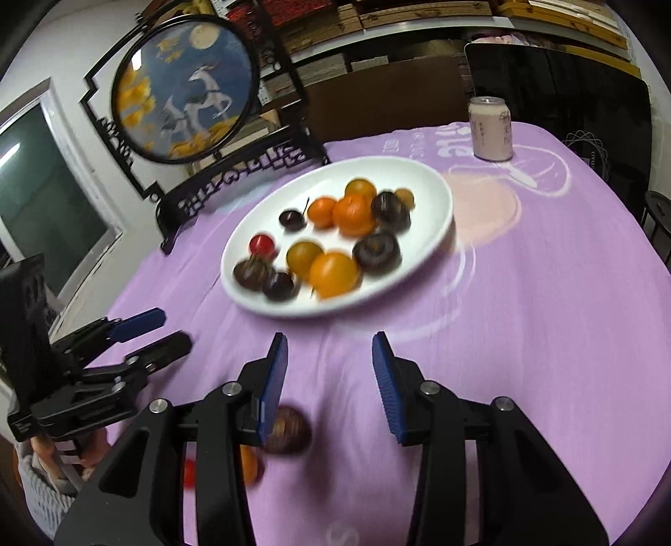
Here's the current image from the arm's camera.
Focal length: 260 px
1. Tell me the distance from the camera to the surface at (401, 284).
That's 208mm.
2. Tell me the distance from the camera to the surface at (133, 226).
That's 1058mm.
3. Tell me the distance from the camera to the surface at (325, 162).
That's 419mm.
